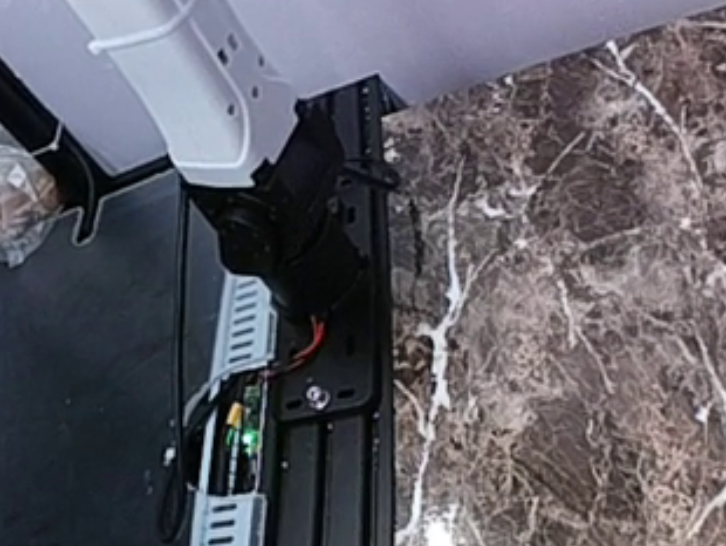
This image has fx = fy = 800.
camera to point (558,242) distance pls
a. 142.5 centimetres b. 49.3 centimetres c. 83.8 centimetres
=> b. 49.3 centimetres
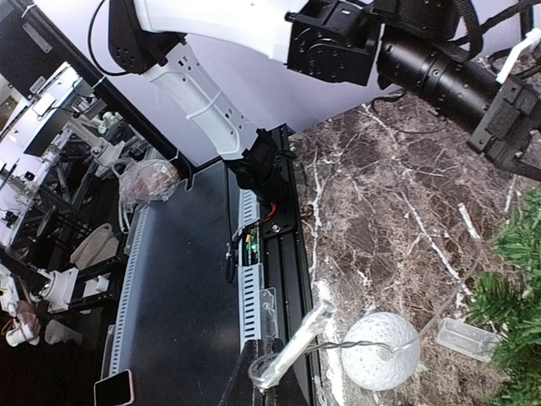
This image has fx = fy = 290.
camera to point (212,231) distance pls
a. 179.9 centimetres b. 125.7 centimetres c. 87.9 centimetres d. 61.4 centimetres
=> d. 61.4 centimetres
